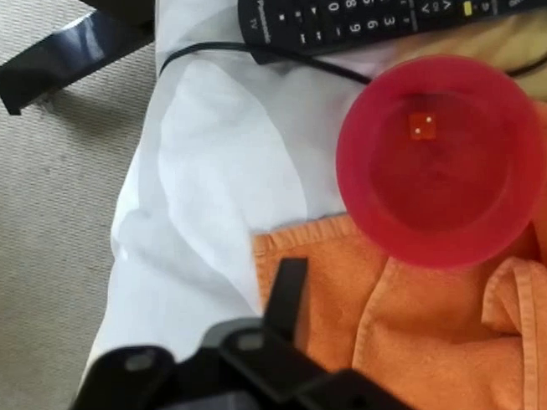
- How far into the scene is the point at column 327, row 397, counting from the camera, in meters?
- Roughly 0.090 meters from the viewpoint.
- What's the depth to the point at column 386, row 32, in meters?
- It's about 0.371 meters away.
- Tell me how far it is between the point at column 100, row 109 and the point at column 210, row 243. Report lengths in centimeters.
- About 81.8 centimeters apart.
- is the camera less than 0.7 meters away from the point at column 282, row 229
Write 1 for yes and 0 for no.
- 1
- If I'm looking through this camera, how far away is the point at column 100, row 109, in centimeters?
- Looks like 116.1 centimeters.
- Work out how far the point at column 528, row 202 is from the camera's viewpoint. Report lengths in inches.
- Roughly 13.1 inches from the viewpoint.
